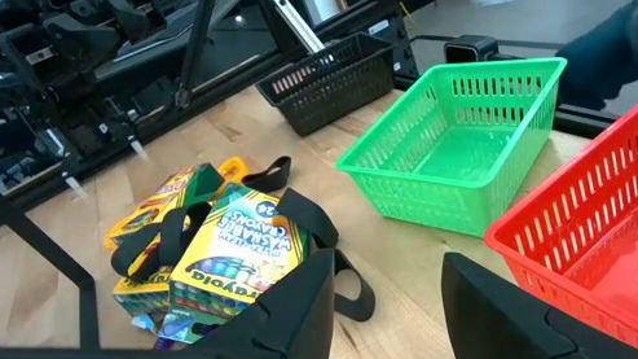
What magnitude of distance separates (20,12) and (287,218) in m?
0.45

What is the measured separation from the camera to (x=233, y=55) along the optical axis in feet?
2.85

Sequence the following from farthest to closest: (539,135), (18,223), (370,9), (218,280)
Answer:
1. (370,9)
2. (18,223)
3. (539,135)
4. (218,280)

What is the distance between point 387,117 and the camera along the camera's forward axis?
0.37 meters

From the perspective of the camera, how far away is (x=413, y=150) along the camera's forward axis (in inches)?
15.74

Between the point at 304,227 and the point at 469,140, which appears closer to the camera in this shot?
the point at 304,227

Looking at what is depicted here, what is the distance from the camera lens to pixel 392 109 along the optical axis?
14.73 inches

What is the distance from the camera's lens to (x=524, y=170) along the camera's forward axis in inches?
12.49

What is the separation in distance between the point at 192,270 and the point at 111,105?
57.7 centimetres

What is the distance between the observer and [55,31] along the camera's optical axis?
1.680 feet

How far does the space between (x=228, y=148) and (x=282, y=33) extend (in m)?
0.30

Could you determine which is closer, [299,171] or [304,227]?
[304,227]

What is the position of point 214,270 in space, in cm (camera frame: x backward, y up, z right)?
(-28.1, -6.0, -6.9)

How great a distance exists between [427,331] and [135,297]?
0.22m

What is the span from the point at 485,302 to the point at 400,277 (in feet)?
0.78

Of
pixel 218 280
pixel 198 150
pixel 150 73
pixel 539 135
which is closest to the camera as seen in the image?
pixel 218 280

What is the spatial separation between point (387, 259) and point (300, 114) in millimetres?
279

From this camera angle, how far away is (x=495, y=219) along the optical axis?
0.29 m

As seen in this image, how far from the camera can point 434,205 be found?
29.9 centimetres

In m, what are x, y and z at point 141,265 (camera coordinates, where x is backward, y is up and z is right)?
(-0.335, -0.067, -0.139)

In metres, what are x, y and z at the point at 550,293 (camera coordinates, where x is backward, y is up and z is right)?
(-0.192, -0.055, 0.111)

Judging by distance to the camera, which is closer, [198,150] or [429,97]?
[429,97]

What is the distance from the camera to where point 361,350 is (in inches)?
10.72
